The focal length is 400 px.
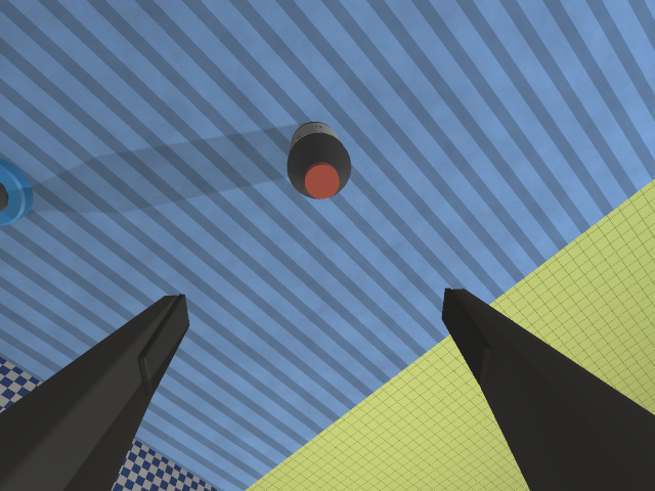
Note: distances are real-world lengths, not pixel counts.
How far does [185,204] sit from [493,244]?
0.457 meters

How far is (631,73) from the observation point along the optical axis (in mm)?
530

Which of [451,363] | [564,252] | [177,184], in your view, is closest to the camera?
[177,184]

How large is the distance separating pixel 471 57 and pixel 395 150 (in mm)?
147

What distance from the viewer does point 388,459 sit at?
1924 mm

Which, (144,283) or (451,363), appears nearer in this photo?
(144,283)

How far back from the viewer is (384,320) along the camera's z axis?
2.136ft

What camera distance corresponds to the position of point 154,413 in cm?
69.5

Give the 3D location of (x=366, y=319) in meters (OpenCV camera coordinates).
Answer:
(0.064, 0.120, 0.648)

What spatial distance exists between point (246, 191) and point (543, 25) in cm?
43.6

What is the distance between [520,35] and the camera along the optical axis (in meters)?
0.505

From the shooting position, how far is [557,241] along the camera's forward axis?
616 mm

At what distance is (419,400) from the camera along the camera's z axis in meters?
1.797

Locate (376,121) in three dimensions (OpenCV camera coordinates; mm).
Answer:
(65, -165, 533)

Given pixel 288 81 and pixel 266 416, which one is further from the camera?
pixel 266 416

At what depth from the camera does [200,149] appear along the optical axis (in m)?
0.534

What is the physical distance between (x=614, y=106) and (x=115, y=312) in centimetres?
77.5
